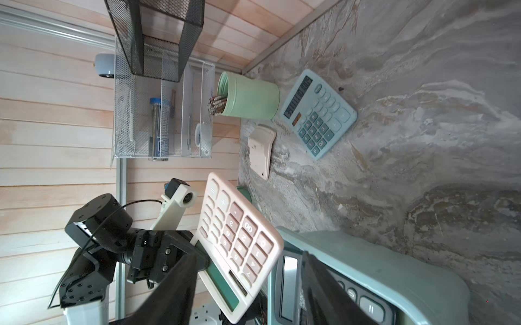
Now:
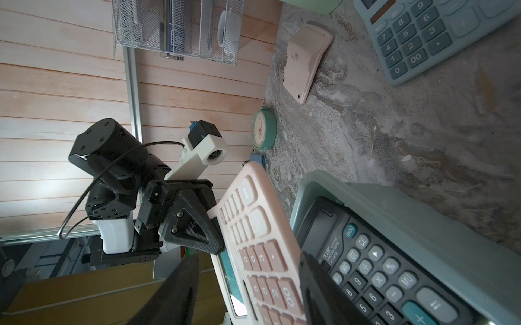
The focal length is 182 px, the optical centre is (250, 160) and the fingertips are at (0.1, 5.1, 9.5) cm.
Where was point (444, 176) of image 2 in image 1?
[363, 214]
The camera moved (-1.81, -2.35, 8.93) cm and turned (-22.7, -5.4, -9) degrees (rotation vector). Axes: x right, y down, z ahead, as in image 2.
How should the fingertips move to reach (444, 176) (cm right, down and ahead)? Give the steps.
Same point in image 1: (363, 214)
Lens distortion: small
With the camera's turn undone = (363, 214) rotated by (22.7, 5.4, 9) degrees = (377, 160)
Parallax in x = 377 - 444 = -67 px
Pixels from centre = 377 - 250 = 127 px
Depth = (focal length · move right - pixels from centre · move ahead) / parallax = (182 · (-1.81) - 127 · 8.93) / (-67) = (-329.42 - 1134.11) / (-67) = -1463.53 / (-67) = 21.8 cm
Right of the camera = (x - centre x) · depth / focal length = (444 - 250) · 21.8 / 182 = 23.2 cm
Down from the camera = (y - centre y) · depth / focal length = (176 - 160) · 21.8 / 182 = 1.9 cm
From the fingertips = (right, down, depth) - fingertips = (23.2, 1.9, 21.8) - (0.1, 5.1, 9.5) = (23.1, -3.2, 12.3) cm
Between the fingers? no
